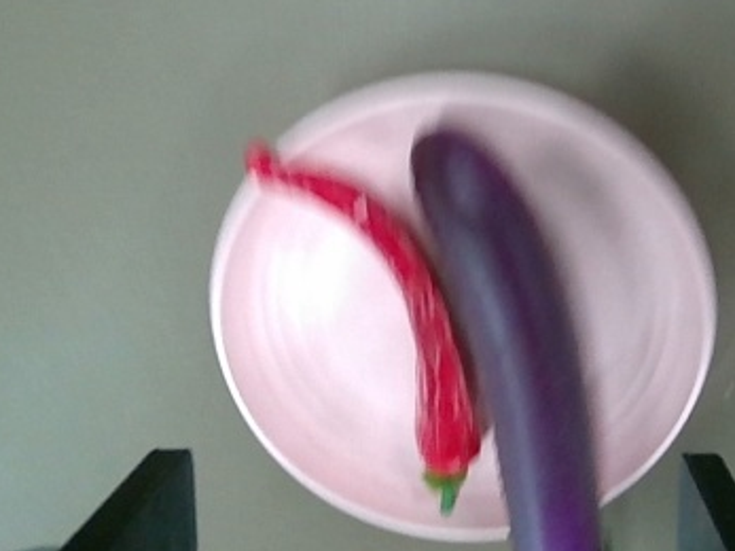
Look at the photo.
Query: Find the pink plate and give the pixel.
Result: (306,363)
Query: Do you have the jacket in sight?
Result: no
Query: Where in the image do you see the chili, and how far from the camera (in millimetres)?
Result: (437,354), 322 mm
